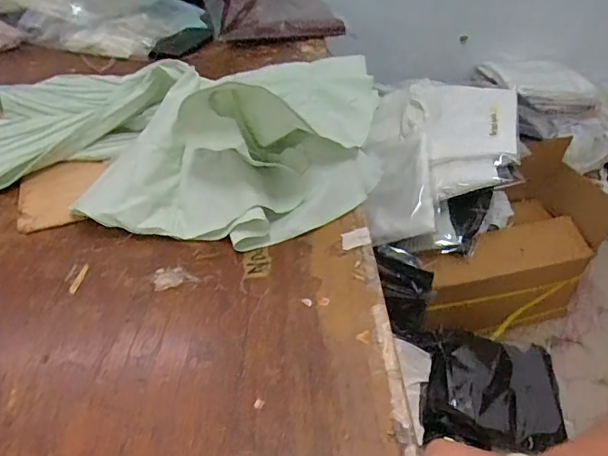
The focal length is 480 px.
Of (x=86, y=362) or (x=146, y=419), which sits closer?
(x=146, y=419)

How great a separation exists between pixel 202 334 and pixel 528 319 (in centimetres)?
109.1

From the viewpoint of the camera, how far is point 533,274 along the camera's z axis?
1.16 m

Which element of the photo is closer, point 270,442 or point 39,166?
point 270,442

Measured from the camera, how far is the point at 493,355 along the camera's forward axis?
1138 mm

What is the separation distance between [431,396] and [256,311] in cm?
76.4

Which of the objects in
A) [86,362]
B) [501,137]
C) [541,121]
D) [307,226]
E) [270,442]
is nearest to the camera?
[270,442]

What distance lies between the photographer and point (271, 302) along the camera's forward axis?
403 millimetres

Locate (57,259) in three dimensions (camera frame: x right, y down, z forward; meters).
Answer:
(-0.235, 0.030, 0.456)

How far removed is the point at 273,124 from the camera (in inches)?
19.44

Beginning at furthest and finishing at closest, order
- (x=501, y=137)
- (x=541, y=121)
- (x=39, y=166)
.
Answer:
(x=541, y=121) > (x=501, y=137) > (x=39, y=166)

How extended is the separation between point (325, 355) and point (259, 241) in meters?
0.14

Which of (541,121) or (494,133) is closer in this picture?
(494,133)

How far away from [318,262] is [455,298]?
2.530 ft

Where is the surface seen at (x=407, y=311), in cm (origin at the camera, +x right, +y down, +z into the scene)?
(23.8, 19.3, 110.2)

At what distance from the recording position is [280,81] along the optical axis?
683 mm

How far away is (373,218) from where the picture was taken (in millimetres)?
1100

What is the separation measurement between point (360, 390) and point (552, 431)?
0.90 m

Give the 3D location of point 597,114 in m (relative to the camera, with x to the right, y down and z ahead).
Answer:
(0.892, -0.344, 1.459)

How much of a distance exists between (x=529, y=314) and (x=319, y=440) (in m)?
1.08

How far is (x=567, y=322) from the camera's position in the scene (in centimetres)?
124.2

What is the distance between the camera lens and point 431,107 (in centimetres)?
116.1

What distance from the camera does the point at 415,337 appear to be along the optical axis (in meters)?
1.11
